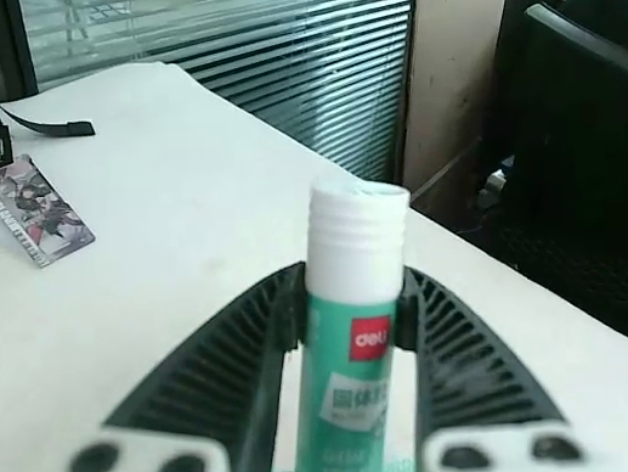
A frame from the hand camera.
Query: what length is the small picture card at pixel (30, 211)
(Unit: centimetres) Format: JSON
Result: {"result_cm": 8.9}
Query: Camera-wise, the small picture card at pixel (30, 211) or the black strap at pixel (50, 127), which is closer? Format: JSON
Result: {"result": "small picture card"}
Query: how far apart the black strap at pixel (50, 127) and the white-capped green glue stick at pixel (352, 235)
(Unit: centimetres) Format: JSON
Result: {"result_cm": 53.4}
